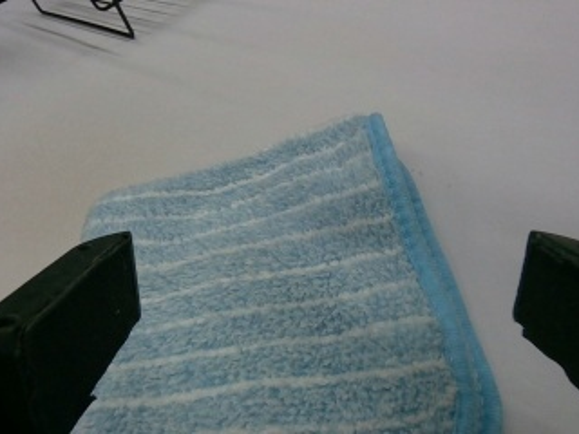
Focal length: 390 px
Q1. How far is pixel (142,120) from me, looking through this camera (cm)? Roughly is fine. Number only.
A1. 28

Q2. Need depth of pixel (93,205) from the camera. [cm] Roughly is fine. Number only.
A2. 23

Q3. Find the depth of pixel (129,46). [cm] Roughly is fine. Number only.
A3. 37

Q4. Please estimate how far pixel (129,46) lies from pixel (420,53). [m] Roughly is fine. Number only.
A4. 0.26

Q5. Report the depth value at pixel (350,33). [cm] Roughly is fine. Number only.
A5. 31

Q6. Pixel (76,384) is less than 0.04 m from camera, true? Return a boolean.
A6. False

